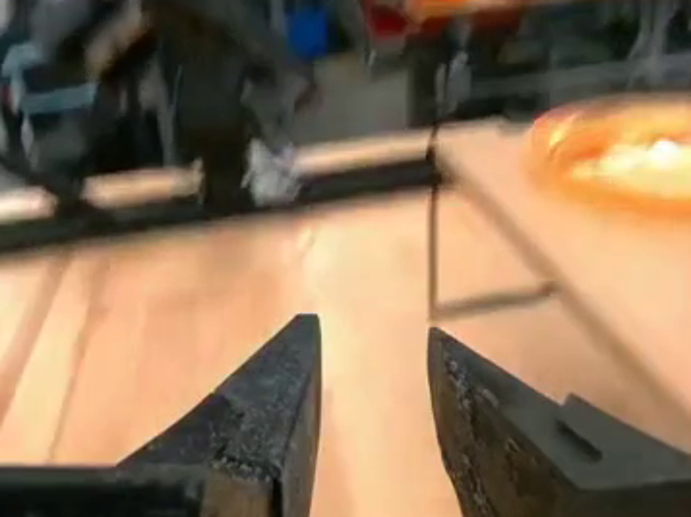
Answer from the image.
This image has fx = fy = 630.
Of the left or right border of the picture, which does the orange plate at column 664, row 152 sit nearer to? Answer: right
Is a leftward sweep from the image centre the one that risks meeting the orange plate at column 664, row 152? Answer: no
